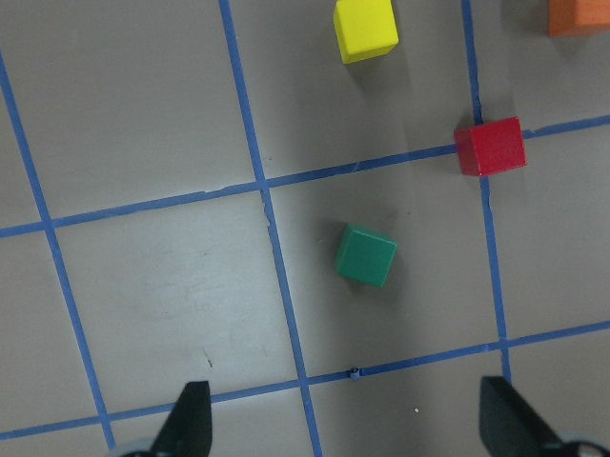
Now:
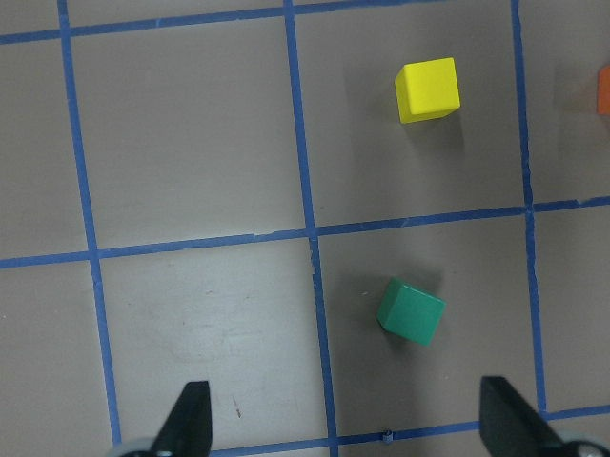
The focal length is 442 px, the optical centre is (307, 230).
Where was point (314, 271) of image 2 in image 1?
[268, 223]
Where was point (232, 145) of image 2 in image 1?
[171, 101]
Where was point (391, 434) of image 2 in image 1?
[357, 371]
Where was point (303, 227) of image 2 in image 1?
[253, 180]
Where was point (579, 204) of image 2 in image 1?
[533, 133]
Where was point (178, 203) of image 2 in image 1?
[124, 166]
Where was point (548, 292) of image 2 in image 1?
[503, 225]
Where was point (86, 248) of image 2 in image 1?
[39, 219]
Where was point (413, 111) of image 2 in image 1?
[349, 52]
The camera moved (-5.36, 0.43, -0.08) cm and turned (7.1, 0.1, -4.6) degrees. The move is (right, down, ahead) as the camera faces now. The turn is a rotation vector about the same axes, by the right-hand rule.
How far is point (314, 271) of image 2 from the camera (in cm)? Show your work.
Same point in image 1: (268, 223)
Lens distortion: small
Without the rotation = (268, 223) rotated by (-7.1, -0.1, 4.6) degrees = (265, 275)
Shift in x = 265 − 314 = -49 px
Pixels from centre = 265 − 307 = -42 px
Depth = (focal length × move right − pixels from centre × move ahead) / shift = (442 × (-5.36) − (-42) × (-0.08)) / (-49) = (-2369.12 − 3.36) / (-49) = -2372.48 / (-49) = 48.4 cm
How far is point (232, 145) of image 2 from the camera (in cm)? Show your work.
Same point in image 1: (171, 101)
Lens distortion: small
Without the rotation = (171, 101) rotated by (-7.1, -0.1, 4.6) degrees = (182, 148)
Shift in x = 182 − 232 = -50 px
Pixels from centre = 182 − 307 = -125 px
Depth = (focal length × move right − pixels from centre × move ahead) / shift = (442 × (-5.36) − (-125) × (-0.08)) / (-50) = (-2369.12 − 10) / (-50) = -2379.12 / (-50) = 47.6 cm
